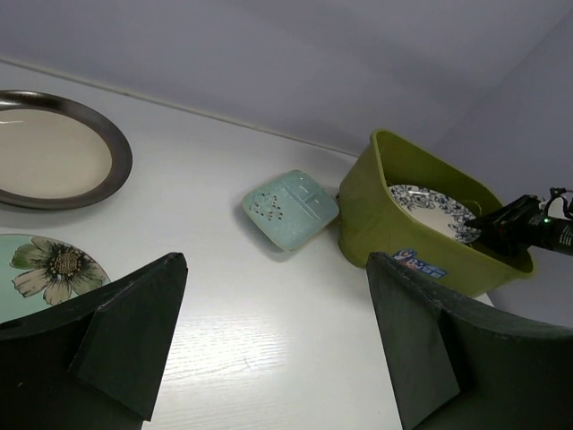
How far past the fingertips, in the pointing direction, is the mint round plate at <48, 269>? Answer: 5.0 in
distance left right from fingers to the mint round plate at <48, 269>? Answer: 10.6 in left
